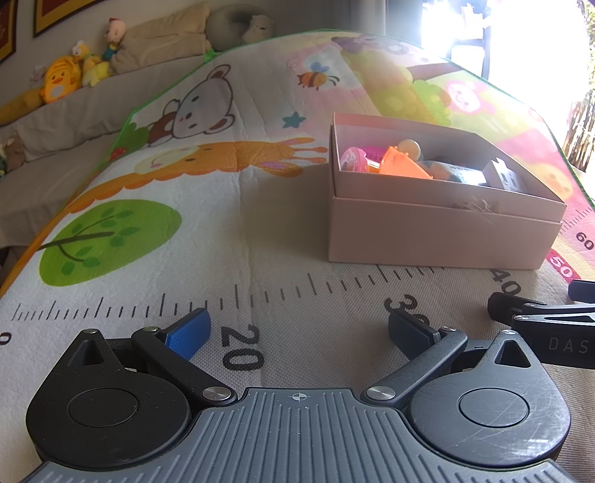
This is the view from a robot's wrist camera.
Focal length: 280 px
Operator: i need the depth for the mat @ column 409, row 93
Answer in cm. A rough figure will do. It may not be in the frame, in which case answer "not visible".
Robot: Depth: 44 centimeters.
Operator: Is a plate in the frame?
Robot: nope
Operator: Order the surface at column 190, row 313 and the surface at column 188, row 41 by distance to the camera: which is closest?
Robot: That's the surface at column 190, row 313.
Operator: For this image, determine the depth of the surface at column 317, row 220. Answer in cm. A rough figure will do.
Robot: I'd estimate 24 centimeters.
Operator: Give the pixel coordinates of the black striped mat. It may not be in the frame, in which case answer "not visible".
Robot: not visible
